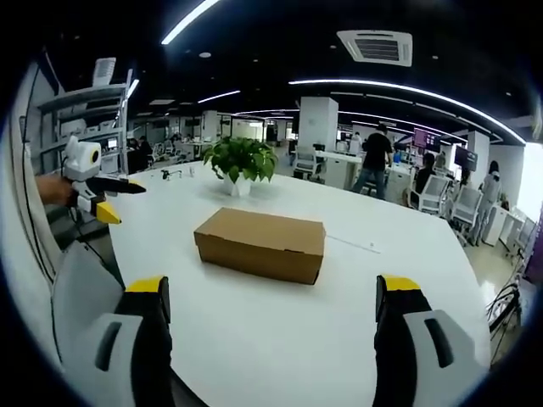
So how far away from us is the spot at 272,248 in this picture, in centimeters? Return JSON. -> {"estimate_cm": 35.6}
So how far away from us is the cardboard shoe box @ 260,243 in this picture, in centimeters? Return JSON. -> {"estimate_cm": 36.8}
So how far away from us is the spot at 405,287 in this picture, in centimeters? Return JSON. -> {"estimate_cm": 7.5}
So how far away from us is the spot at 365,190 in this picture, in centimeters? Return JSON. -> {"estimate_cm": 295.5}
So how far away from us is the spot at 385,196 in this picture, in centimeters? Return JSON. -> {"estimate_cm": 263.2}
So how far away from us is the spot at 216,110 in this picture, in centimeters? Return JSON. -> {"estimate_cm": 585.0}
